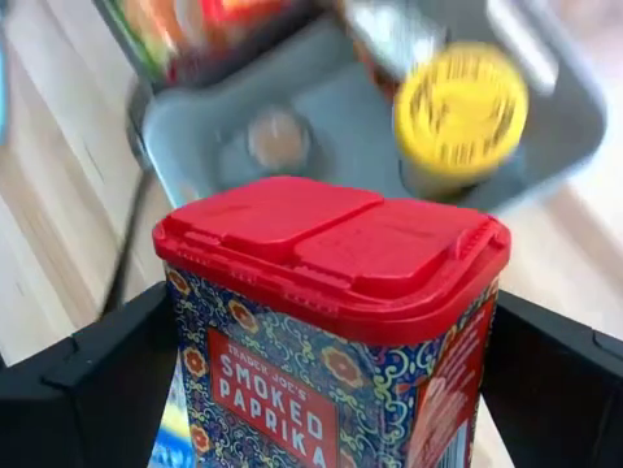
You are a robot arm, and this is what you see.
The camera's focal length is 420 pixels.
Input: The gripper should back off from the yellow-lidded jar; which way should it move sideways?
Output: left
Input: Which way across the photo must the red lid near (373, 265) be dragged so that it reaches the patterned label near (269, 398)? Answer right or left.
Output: left
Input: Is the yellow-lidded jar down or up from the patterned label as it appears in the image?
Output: up
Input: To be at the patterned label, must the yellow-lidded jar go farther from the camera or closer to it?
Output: closer
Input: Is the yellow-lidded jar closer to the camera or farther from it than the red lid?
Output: farther
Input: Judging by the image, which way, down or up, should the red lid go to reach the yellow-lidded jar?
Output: up
